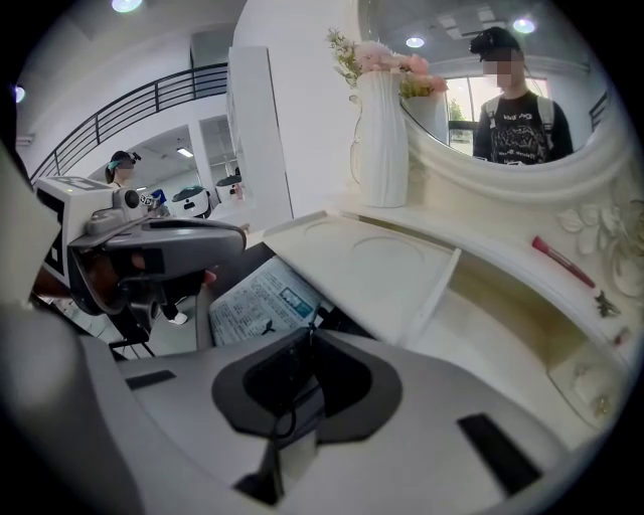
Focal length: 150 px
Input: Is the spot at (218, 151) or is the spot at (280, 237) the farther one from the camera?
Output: That would be the spot at (218, 151).
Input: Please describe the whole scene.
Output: A grey and black gripper is in front of a white dressing table with a mirror, a vase of flowers and a thin red stick. The mirror shows a person in a black cap and a dark printed shirt. Behind, there is a bright room with a curved balcony railing and another person wearing something on their head.
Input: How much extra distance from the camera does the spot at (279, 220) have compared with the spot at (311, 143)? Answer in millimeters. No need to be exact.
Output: 562mm more distance.
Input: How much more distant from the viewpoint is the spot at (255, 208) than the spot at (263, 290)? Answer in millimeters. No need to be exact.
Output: Around 823mm deeper.
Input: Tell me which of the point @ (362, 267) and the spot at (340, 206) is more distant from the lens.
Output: The spot at (340, 206) is the more distant one.
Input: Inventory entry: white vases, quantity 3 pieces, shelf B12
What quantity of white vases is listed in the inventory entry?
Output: The entry lists 3 pieces.
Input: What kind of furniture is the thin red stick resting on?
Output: A white dressing table.
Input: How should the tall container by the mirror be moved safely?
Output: Grip it gently and keep it upright.
